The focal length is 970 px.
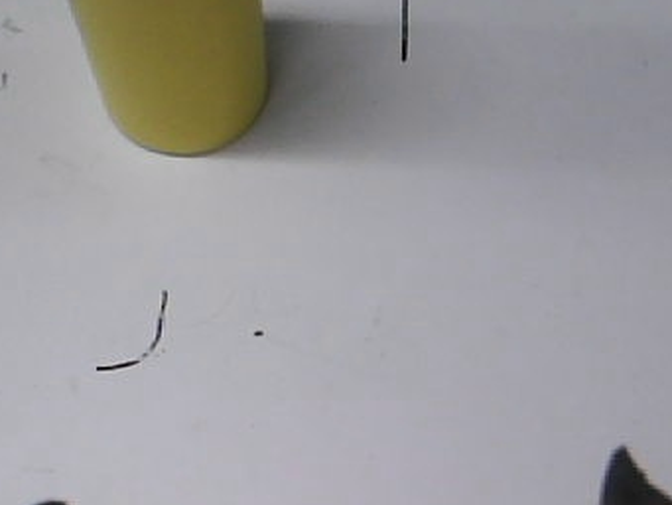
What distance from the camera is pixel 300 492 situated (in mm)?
316

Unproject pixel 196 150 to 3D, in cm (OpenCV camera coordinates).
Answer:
(-5.3, -3.8, 36.7)

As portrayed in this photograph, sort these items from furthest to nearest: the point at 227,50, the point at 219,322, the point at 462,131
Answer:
the point at 462,131 → the point at 219,322 → the point at 227,50

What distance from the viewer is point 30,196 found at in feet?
1.179

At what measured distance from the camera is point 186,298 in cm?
34.4

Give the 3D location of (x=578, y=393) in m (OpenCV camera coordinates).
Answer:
(0.083, 0.048, 0.333)

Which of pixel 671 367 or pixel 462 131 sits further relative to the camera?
pixel 462 131

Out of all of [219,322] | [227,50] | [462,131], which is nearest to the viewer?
[227,50]

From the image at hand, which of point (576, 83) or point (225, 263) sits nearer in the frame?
point (225, 263)

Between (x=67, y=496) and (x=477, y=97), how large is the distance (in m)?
0.213

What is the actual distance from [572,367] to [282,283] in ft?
0.348

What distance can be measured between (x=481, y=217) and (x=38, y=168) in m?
0.166

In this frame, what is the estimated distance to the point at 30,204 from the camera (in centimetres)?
35.8

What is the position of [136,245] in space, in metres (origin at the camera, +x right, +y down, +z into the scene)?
(-0.072, -0.002, 0.352)

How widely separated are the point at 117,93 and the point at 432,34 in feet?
0.433

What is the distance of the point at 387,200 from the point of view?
0.364m

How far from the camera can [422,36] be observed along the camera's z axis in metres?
0.397

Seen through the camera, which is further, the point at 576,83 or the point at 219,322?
the point at 576,83

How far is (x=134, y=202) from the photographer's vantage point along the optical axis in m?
0.360

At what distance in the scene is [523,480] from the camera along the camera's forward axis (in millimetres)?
319

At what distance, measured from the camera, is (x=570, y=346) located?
1.116 ft

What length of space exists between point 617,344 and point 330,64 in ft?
0.509

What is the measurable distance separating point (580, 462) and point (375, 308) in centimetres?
8.7
